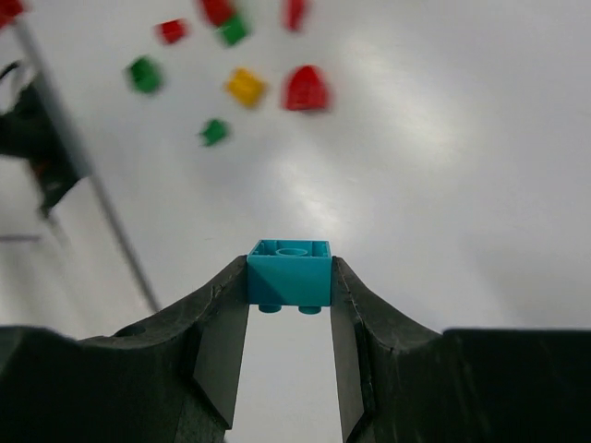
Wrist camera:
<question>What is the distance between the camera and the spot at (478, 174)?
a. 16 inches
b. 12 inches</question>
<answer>b. 12 inches</answer>
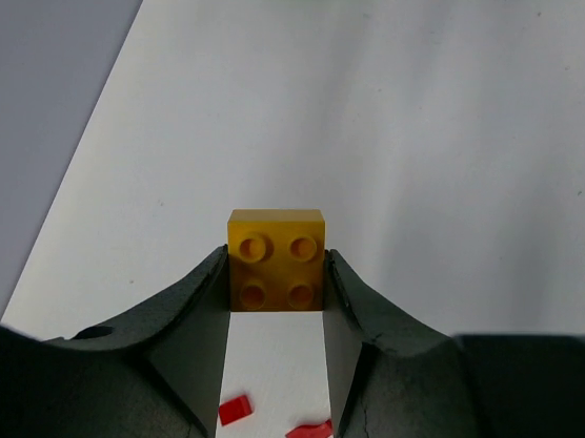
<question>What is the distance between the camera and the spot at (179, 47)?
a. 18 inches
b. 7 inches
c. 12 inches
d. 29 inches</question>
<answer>a. 18 inches</answer>
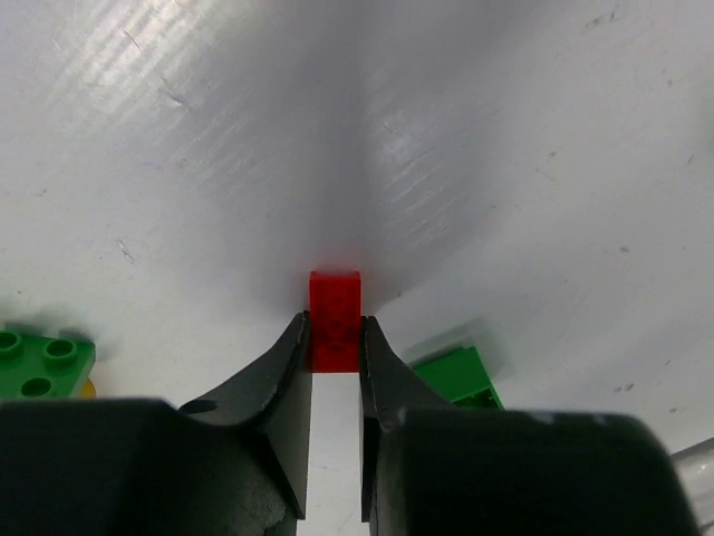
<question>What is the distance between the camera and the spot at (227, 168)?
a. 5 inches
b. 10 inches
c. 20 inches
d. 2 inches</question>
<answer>a. 5 inches</answer>
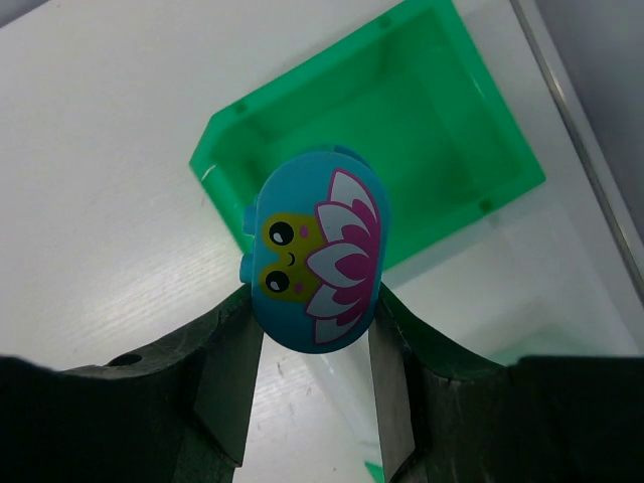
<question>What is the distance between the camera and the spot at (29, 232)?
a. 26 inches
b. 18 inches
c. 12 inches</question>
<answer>c. 12 inches</answer>
